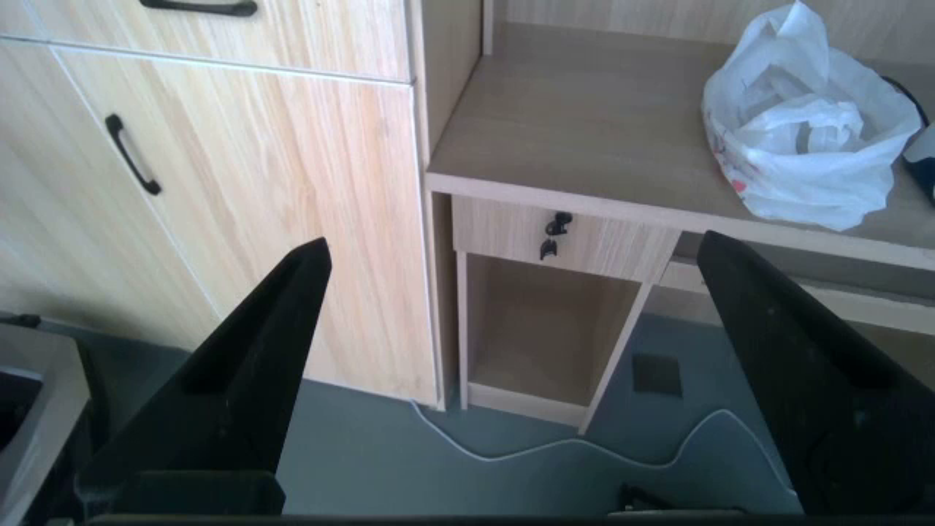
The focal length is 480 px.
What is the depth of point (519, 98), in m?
0.70
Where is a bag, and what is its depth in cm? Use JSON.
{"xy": [810, 123], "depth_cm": 49.2}
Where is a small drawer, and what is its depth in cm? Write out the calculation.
Position in the image: (608, 247)
Edge pixels: (454, 224), (669, 256)
Apparent span = √((669 - 454)² + (256 - 224)²) = 217 px
Physical span ≈ 28.8 cm
Distance = focal length · physical span / apparent span = 480 · 28.8 / 217 = 63.7 cm
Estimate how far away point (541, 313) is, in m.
1.14
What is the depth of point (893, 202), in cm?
57.0
